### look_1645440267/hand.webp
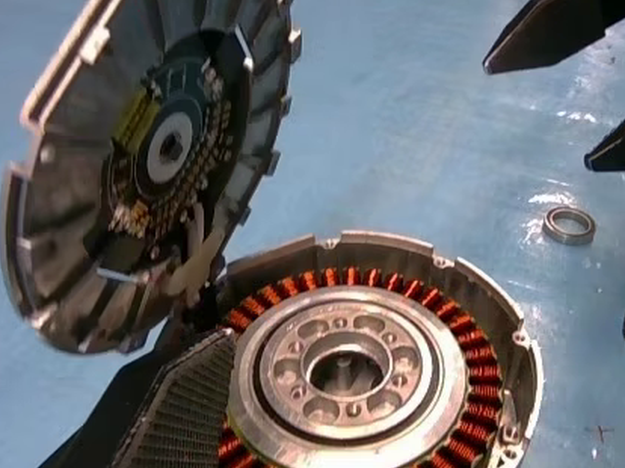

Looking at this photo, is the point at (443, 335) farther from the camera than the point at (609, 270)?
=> no
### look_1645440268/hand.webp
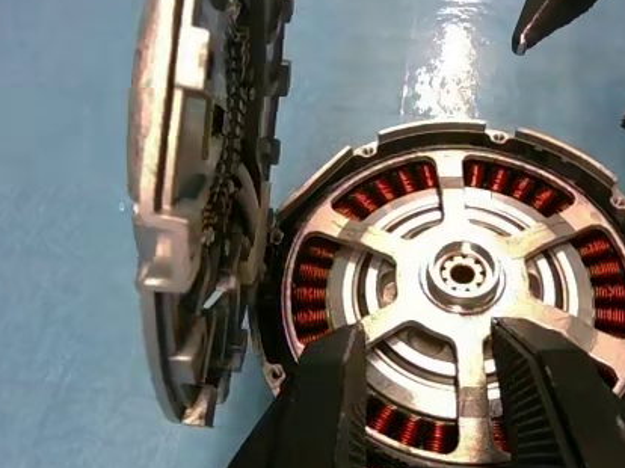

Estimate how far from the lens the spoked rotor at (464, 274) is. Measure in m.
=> approximately 0.124 m
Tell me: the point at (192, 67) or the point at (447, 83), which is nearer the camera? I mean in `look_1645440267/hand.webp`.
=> the point at (192, 67)
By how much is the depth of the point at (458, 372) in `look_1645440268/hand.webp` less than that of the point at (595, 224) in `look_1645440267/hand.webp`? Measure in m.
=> 0.123 m
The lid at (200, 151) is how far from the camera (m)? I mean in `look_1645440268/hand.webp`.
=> approximately 0.073 m
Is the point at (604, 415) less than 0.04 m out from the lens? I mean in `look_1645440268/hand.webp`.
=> no
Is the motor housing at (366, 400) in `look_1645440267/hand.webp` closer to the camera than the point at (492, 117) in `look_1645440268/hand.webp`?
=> yes
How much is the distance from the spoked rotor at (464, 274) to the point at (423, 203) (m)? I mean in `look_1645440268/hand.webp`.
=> approximately 0.022 m
